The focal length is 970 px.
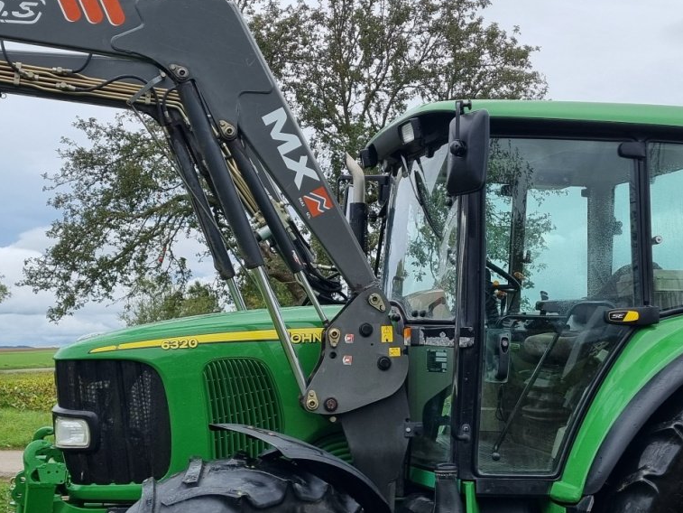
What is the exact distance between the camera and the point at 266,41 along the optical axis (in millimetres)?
22148

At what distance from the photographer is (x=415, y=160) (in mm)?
4415

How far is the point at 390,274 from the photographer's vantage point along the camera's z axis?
4.49m

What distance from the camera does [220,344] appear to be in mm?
4009

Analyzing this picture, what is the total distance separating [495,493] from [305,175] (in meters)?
1.49

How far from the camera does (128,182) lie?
21.5 metres

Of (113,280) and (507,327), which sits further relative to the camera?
(113,280)

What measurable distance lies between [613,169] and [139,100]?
198cm

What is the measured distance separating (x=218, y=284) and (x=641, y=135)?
15.3 metres

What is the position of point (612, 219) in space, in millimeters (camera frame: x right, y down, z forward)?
(1130, -149, 4109)

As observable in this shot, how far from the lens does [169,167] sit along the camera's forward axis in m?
19.5

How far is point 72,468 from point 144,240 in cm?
1782

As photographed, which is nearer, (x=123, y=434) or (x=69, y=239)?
(x=123, y=434)

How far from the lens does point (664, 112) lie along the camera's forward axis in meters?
4.19

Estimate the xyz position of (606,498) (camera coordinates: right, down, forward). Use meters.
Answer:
(1.01, 0.92, 3.66)

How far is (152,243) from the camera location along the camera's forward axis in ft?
70.3

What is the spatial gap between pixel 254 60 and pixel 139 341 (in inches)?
48.6

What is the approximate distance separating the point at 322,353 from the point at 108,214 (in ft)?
60.2

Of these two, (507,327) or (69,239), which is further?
(69,239)

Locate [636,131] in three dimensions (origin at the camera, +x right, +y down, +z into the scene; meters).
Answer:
(1.23, -0.52, 4.14)

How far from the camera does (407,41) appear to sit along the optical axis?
23.8 metres
